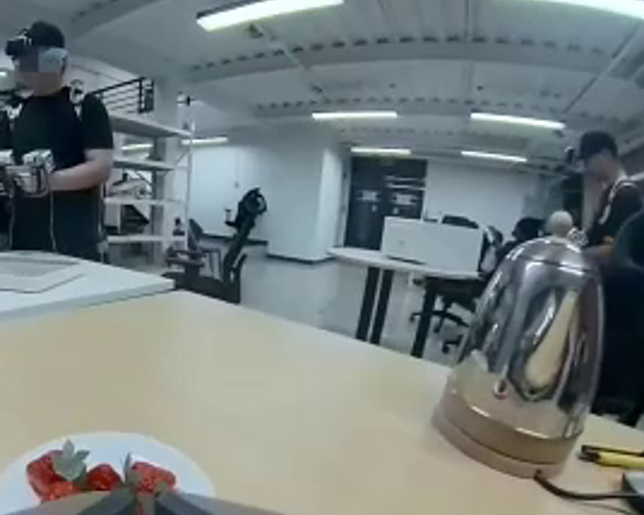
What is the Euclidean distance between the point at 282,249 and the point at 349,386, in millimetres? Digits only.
5371

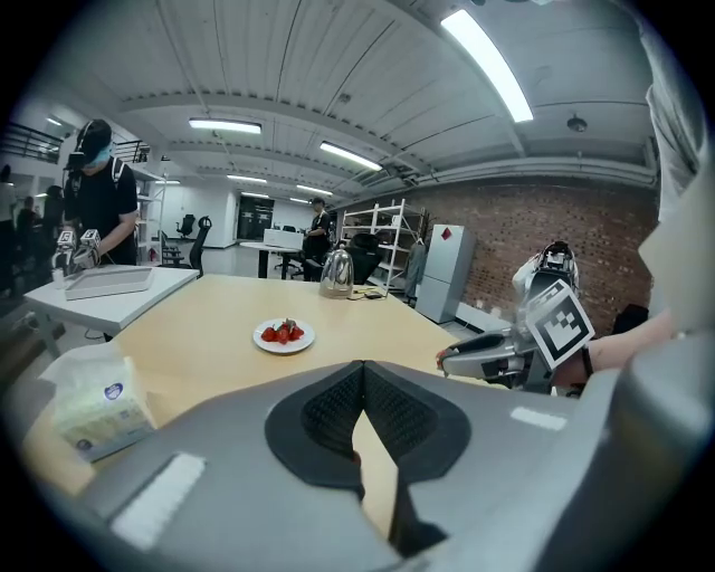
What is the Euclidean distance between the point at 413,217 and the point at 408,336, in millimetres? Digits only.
3585

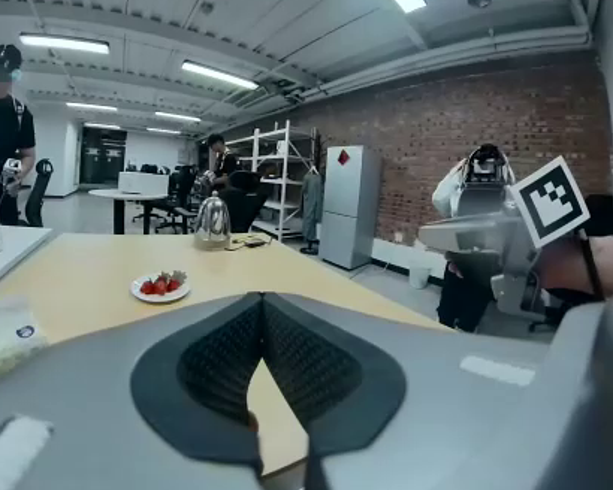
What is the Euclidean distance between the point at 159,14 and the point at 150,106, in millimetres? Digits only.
3212

